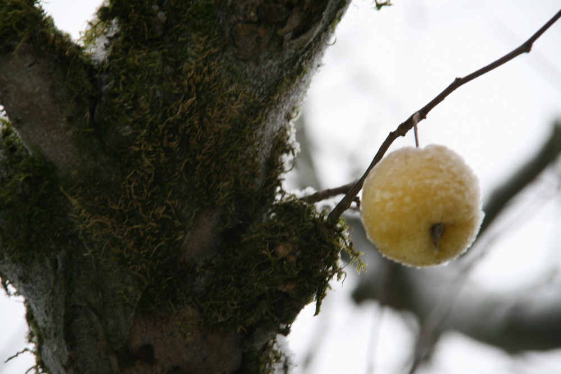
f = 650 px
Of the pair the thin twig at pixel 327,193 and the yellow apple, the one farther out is the thin twig.
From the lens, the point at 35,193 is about 36.7 centimeters away.
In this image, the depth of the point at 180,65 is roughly 36.6 centimeters.
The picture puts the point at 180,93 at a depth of 36.6 centimeters.
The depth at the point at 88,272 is 37.1 centimeters.
